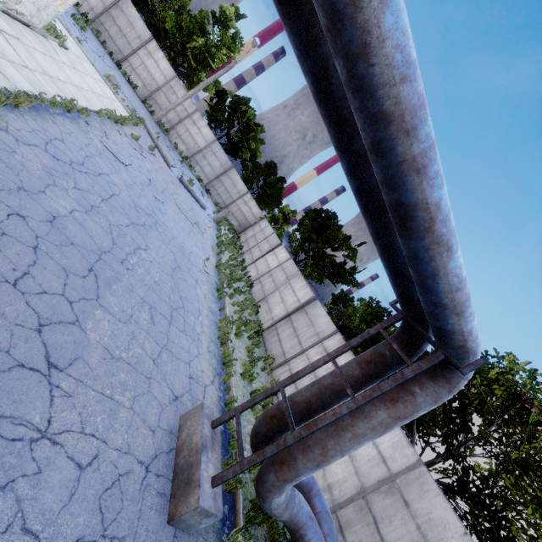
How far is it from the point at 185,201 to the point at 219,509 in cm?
1587

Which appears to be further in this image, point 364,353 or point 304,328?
point 304,328

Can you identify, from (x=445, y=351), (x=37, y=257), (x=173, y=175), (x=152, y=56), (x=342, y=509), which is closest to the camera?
(x=445, y=351)

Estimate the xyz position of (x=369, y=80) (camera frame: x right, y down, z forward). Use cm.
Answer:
(80, -154, 220)

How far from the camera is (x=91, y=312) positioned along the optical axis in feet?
16.3

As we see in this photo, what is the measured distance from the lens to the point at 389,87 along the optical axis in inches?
86.1

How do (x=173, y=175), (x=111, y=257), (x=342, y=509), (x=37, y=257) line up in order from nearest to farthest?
1. (x=37, y=257)
2. (x=111, y=257)
3. (x=342, y=509)
4. (x=173, y=175)

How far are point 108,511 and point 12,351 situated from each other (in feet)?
7.72

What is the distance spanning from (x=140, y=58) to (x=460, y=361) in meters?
29.9

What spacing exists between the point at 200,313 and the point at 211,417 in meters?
4.35

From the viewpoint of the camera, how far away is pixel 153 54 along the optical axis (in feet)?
74.1

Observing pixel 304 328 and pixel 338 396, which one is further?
pixel 304 328

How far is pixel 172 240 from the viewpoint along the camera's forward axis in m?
10.9

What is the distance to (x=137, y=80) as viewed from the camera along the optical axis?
23141 millimetres

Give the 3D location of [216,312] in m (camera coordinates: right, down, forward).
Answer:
(-2.17, 1.67, 10.77)

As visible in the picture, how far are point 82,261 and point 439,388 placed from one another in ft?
22.7

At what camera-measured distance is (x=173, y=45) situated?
945 inches

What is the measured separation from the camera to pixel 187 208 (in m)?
16.3

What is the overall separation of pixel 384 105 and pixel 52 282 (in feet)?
17.7

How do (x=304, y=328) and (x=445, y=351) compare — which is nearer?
(x=445, y=351)

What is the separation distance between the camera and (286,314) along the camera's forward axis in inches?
599

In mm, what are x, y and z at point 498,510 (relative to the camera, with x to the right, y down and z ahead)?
(7532, 7925, 8977)

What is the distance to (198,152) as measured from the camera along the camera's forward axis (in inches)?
1038
